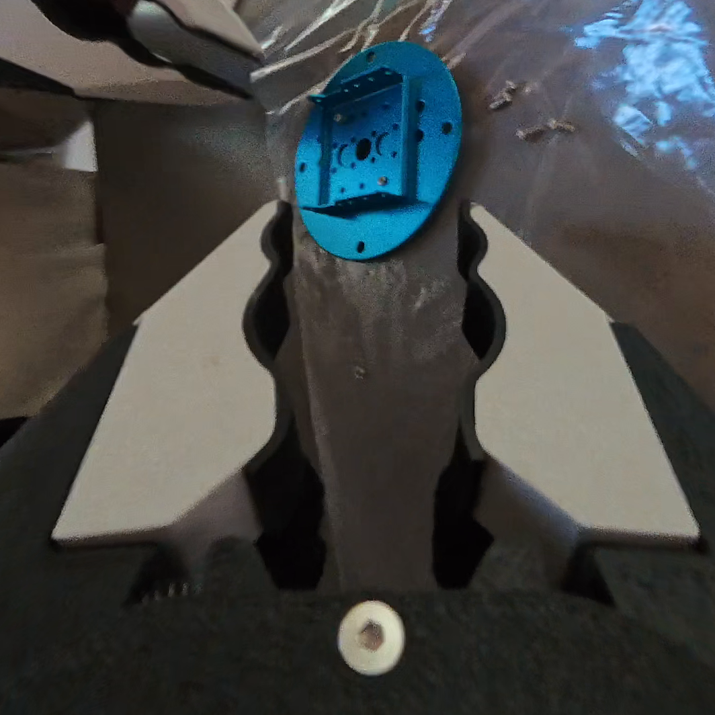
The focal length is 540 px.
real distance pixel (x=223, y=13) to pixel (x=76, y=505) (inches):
7
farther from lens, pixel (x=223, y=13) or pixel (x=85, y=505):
pixel (x=223, y=13)
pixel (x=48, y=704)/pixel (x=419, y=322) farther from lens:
pixel (x=419, y=322)
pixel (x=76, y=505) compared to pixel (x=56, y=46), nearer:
pixel (x=76, y=505)
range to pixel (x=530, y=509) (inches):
3
